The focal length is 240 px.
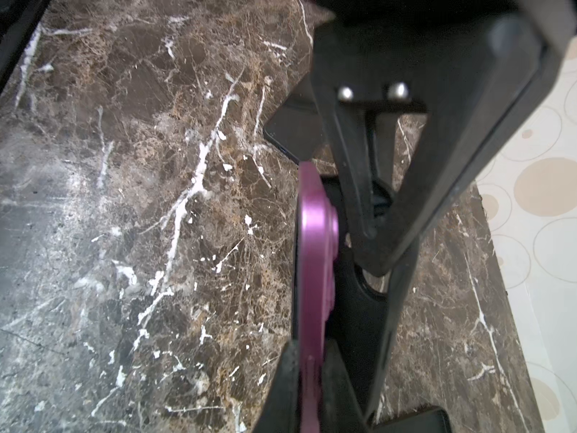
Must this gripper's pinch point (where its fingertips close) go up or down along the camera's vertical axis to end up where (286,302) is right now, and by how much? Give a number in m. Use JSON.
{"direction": "down", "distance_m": 0.036}

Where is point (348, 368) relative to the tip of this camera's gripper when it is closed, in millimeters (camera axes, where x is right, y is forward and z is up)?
(18, 7, -10)

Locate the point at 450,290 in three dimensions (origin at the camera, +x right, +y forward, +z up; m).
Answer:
(0.258, 0.362, -0.110)

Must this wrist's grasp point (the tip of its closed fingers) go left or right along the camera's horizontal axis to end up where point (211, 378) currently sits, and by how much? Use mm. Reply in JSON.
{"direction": "left", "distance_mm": 73}

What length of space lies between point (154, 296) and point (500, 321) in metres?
0.514

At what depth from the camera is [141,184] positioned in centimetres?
24.8

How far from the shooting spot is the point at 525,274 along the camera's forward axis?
0.425 metres

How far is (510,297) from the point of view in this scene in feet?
1.442

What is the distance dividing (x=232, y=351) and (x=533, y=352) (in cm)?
53.5

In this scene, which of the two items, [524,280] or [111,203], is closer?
[111,203]

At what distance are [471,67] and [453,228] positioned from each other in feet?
1.468

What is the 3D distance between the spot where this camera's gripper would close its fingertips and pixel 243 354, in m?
0.163

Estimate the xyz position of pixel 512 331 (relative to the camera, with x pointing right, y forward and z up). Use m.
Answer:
(0.394, 0.390, -0.188)

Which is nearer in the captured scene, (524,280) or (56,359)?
(56,359)

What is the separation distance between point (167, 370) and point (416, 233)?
22.3 cm

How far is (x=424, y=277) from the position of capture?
0.350 metres

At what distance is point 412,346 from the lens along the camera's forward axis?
30.4 cm

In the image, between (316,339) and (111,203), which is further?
(111,203)

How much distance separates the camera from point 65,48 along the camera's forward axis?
26.2 cm

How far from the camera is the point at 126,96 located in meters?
0.269

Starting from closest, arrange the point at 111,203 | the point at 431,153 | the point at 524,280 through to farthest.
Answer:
the point at 431,153 < the point at 111,203 < the point at 524,280

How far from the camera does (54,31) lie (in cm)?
26.3

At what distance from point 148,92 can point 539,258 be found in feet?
2.182

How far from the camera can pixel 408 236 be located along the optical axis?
80mm

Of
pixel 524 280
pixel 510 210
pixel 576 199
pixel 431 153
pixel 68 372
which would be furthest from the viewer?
pixel 510 210

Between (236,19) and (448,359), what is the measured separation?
549 mm

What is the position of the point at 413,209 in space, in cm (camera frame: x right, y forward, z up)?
(4.0, 7.4, 0.2)
